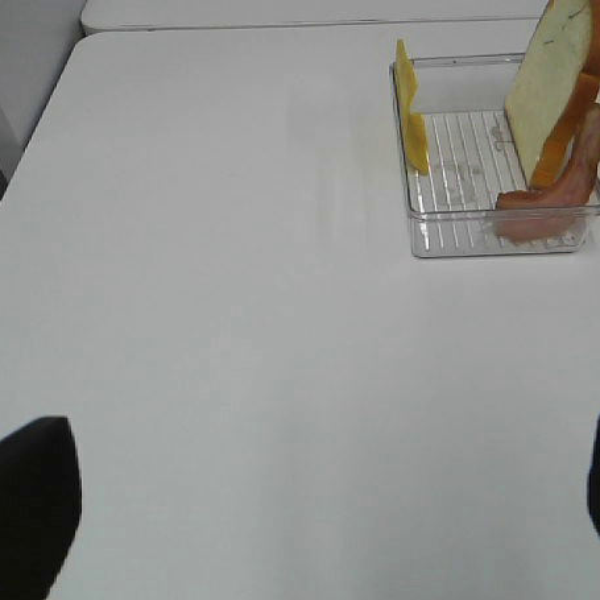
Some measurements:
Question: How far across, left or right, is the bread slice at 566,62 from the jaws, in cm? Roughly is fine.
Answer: Right: 17 cm.

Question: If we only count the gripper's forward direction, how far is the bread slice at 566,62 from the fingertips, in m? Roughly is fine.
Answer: Approx. 0.39 m.

